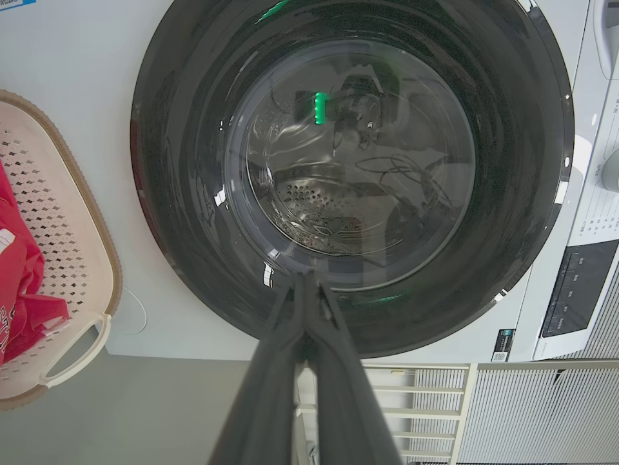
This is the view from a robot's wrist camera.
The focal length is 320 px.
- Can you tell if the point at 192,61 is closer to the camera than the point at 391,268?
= yep
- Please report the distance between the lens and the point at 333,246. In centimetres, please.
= 40.9
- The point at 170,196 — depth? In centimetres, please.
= 35.1
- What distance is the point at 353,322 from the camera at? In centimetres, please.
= 40.7
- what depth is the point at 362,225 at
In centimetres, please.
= 39.2
